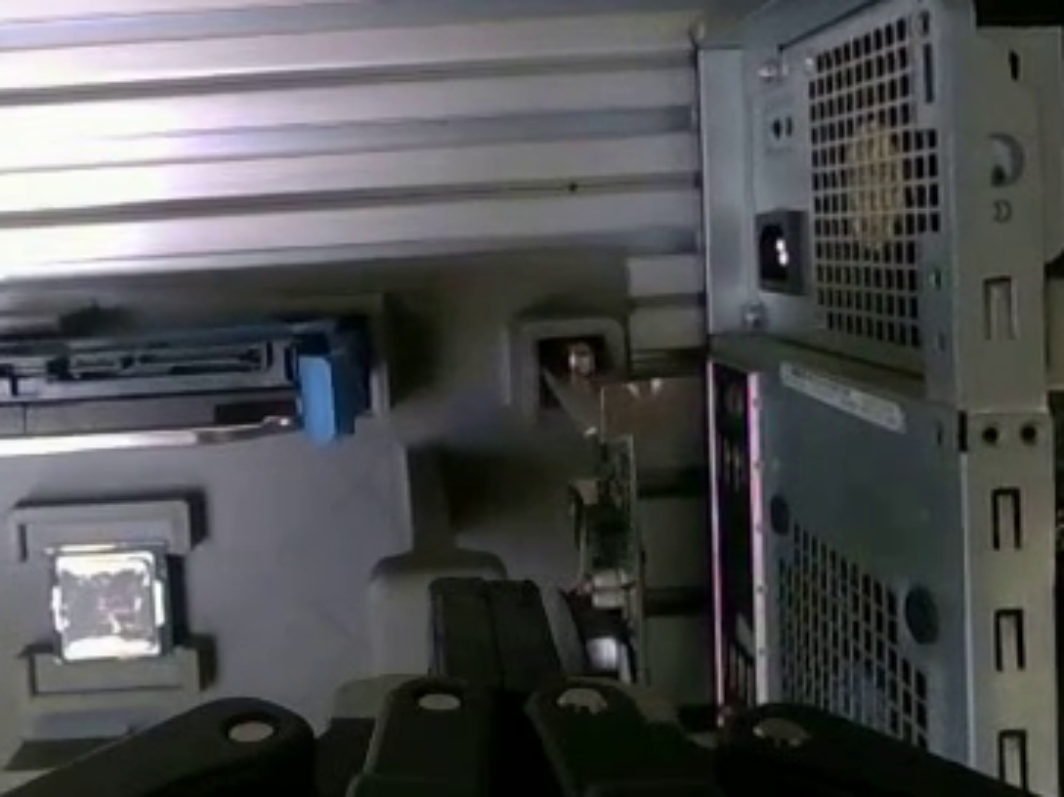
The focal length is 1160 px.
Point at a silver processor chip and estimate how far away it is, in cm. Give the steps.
Pixel: (104, 590)
Edges: (51, 605), (165, 605)
Span in the image = 165 - 51 = 114 px
Actual span ≈ 3.6 cm
Depth = focal length × actual span / span in the image = 1160 × 3.6 / 114 = 36.6 cm
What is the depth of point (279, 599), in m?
0.373
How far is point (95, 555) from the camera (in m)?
0.362
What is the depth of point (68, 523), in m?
0.363
